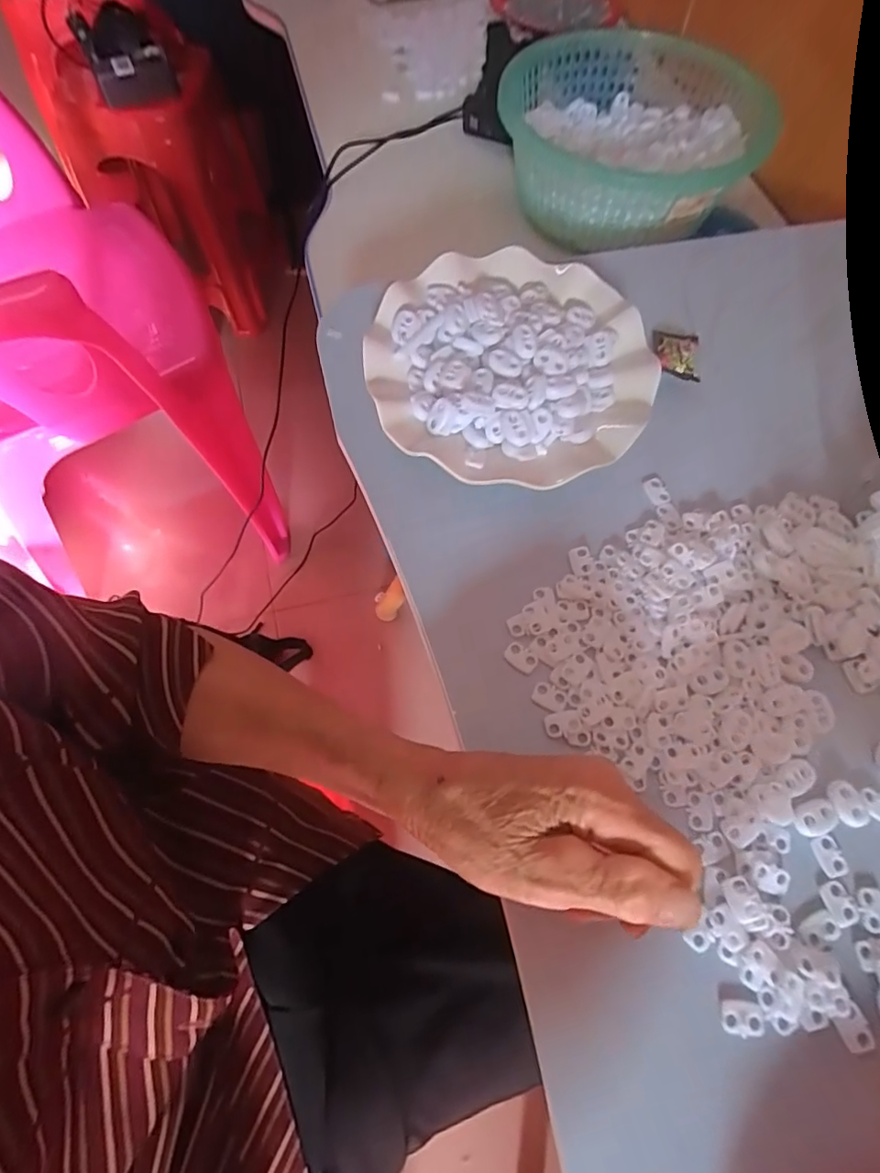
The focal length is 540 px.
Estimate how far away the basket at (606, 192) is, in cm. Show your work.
Edges: (498, 113), (781, 113)
Physical size ≈ 24.8 cm
Apparent size = 781 − 498 = 283 px
Depth = focal length × physical size / apparent size = 540 × 24.8 / 283 = 47.3 cm
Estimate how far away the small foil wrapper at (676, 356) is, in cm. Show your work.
Edges: (676, 333), (676, 378)
Physical size ≈ 3.0 cm
Apparent size = 378 − 333 = 45 px
Depth = focal length × physical size / apparent size = 540 × 3.0 / 45 = 36.0 cm
